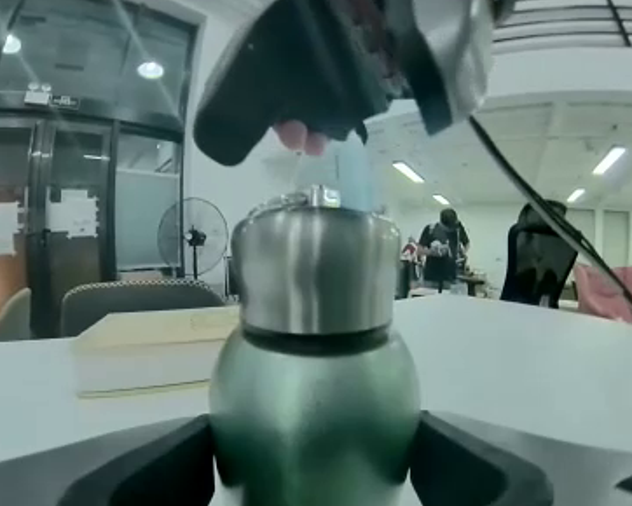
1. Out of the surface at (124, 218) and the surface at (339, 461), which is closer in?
The surface at (339, 461).
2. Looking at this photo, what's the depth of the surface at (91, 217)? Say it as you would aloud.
Two hundred forty-eight centimetres.
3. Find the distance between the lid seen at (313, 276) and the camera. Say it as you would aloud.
Seven centimetres.
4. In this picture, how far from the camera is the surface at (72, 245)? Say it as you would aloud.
Two hundred thirty centimetres.
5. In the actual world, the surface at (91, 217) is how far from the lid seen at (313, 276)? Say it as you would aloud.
Three hundred fifty-four centimetres.
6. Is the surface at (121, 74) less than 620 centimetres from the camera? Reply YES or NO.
YES.
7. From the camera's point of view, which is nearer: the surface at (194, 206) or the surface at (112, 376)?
The surface at (112, 376).
